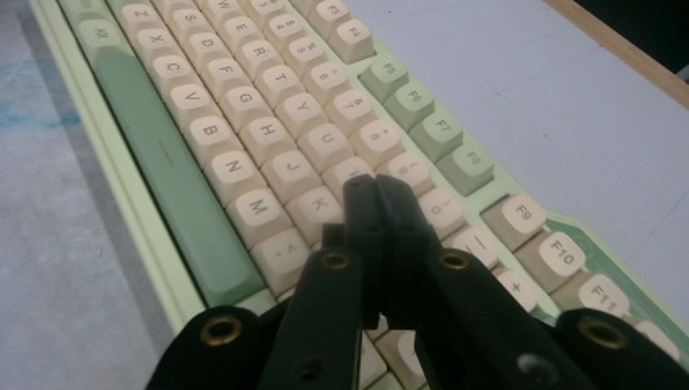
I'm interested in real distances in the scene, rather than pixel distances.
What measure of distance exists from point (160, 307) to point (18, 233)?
0.195 feet

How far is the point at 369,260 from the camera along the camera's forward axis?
8.1cm

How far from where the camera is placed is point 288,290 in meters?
0.11

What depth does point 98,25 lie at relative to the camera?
0.15 meters

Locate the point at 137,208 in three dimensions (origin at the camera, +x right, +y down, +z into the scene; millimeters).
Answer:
(-71, 4, 121)

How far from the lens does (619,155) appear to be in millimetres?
228

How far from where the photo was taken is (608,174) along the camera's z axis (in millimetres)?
215

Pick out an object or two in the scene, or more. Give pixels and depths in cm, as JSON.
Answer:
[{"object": "keyboard", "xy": [244, 122], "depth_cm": 14.1}]

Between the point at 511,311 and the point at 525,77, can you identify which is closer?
the point at 511,311

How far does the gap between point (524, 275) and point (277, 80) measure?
0.12m

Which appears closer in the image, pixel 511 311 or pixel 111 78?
pixel 511 311

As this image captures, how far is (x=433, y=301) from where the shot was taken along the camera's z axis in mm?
70

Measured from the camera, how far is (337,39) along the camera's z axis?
171 mm

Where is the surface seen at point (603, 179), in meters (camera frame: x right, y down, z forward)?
(0.158, -0.010, 0.212)

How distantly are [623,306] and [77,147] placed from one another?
219mm

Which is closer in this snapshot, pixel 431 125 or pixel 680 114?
pixel 431 125

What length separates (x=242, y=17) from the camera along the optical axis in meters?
0.17

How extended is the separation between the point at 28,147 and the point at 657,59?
1.73m
